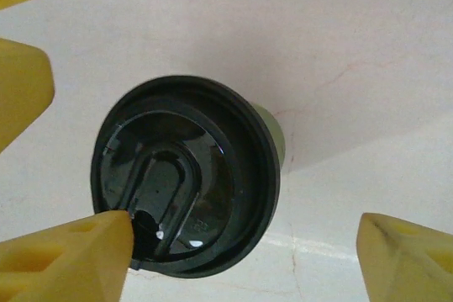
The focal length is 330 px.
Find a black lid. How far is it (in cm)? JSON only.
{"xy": [186, 158], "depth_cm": 12.8}
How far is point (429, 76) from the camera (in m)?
0.21
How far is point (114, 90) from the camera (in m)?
0.28
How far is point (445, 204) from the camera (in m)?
0.21
